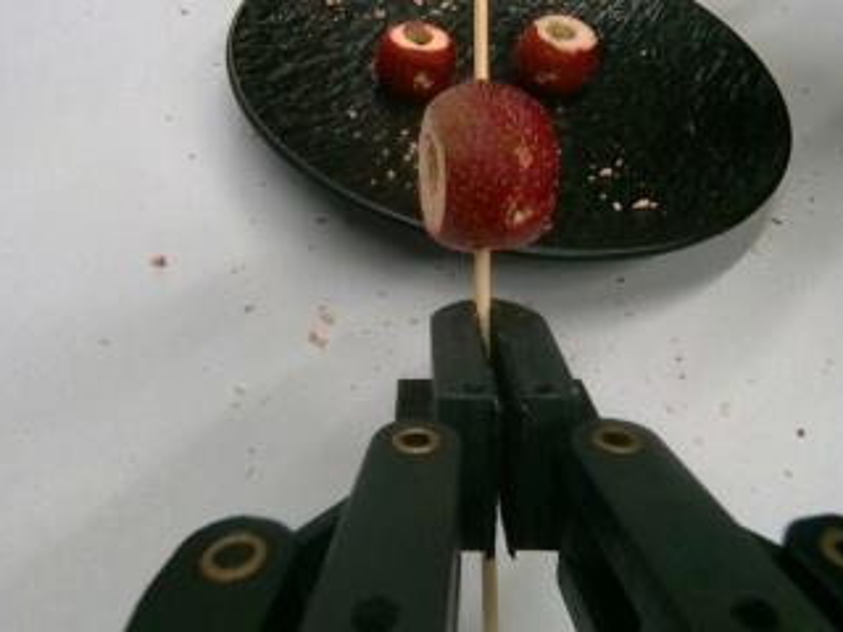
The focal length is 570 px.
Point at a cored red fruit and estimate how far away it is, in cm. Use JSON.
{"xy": [488, 164], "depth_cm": 8.0}
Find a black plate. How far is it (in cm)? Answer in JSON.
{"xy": [673, 132], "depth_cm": 21.5}
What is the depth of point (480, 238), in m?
0.085
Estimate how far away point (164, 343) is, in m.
0.154
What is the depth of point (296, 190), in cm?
19.2
